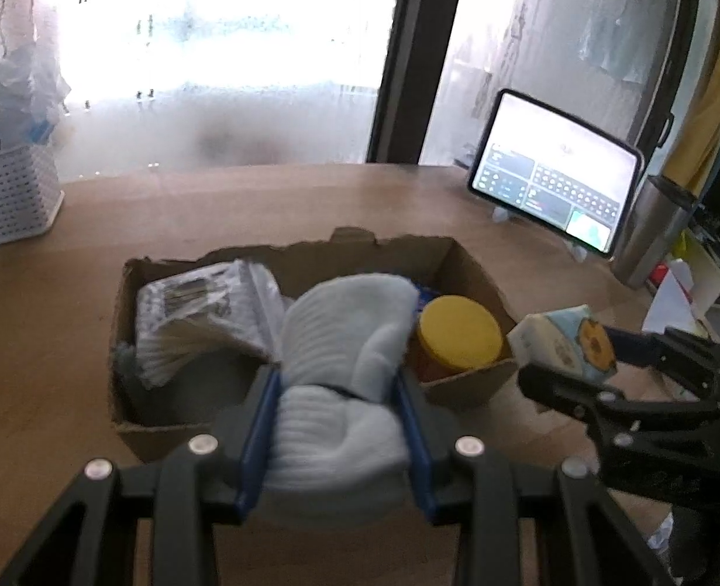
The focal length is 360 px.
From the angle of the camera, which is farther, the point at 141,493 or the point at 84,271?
the point at 84,271

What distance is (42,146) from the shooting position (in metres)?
0.252

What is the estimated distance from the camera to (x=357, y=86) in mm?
509

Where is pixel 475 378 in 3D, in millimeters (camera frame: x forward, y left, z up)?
(206, -70, -51)

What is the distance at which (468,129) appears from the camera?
57.2cm

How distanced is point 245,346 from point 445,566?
184 millimetres

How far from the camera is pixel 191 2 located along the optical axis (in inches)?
12.53

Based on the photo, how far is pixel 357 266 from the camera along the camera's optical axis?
0.277 metres

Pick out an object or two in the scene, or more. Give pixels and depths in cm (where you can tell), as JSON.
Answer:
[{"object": "yellow-lidded jar", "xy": [458, 333], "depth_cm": 22.2}, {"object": "steel tumbler", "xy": [651, 228]}, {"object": "pale blue sock", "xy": [344, 356], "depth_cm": 10.9}, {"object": "open cardboard box", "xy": [476, 274], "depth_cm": 27.7}, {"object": "tissue pack", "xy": [564, 345], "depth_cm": 15.8}]

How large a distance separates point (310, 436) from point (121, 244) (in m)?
0.329

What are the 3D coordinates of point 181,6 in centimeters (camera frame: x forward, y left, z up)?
(31.7, 22.7, 38.0)

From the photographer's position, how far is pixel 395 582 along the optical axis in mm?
162

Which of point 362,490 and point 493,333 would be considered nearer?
point 362,490

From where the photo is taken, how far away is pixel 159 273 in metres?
0.217

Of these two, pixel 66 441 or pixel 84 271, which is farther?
pixel 84 271

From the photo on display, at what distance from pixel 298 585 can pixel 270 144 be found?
0.560 meters

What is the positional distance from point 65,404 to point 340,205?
36.3 cm

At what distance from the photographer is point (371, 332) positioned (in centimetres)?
11.7
